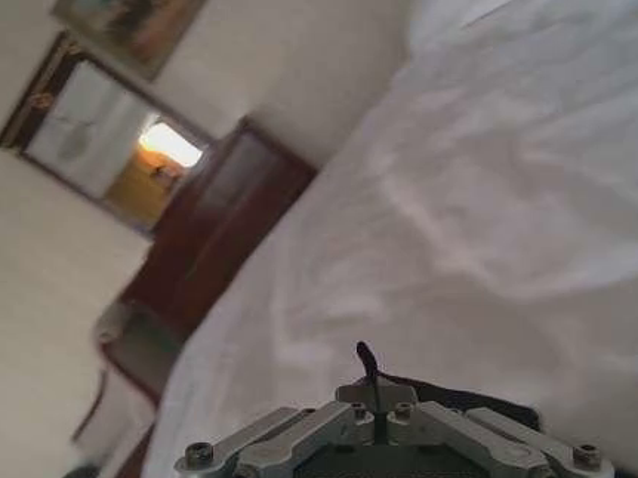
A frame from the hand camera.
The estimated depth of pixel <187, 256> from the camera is 306.3 cm.
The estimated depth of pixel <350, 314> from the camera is 64.6 cm.
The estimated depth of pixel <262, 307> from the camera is 104.0 cm.
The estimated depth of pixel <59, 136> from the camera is 327.9 cm.
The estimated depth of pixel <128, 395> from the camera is 298.6 cm.
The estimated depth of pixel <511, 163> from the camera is 50.7 cm.
